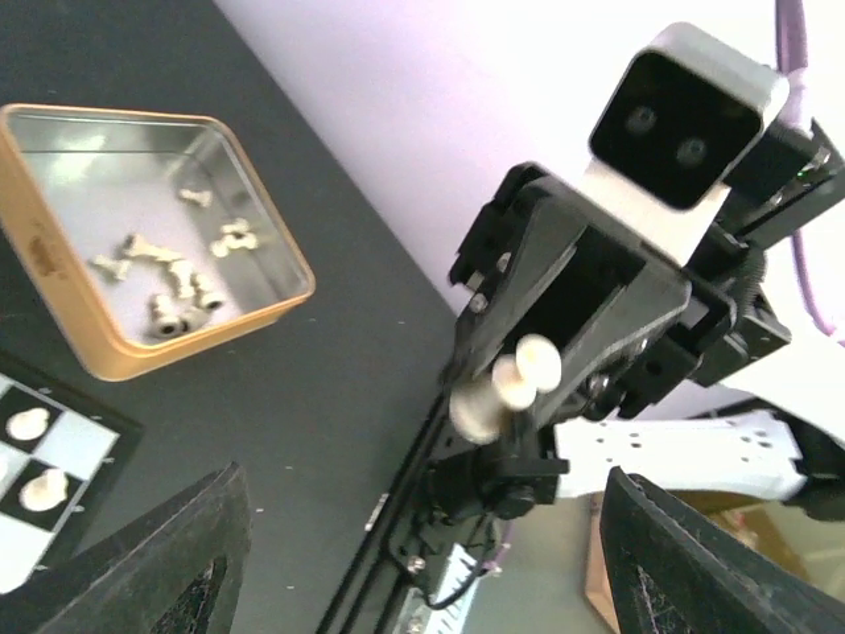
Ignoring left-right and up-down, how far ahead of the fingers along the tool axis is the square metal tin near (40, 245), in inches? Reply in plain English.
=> That'd be 9.4 in.
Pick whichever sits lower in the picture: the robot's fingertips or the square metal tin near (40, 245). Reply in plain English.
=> In the picture, the robot's fingertips appear lower than the square metal tin near (40, 245).
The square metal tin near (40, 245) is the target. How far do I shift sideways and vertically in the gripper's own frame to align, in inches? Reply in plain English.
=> Shift 9.8 in left and 1.0 in down.
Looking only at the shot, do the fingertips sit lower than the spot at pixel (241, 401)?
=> Yes.
